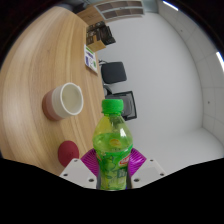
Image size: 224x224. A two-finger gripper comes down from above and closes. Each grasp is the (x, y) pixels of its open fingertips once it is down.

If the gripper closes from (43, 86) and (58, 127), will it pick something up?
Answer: No

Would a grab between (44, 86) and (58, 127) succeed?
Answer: No

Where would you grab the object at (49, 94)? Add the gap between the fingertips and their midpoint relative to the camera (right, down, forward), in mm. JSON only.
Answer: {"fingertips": [[59, 83], [69, 119]], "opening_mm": 90, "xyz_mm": [-112, -22, 178]}

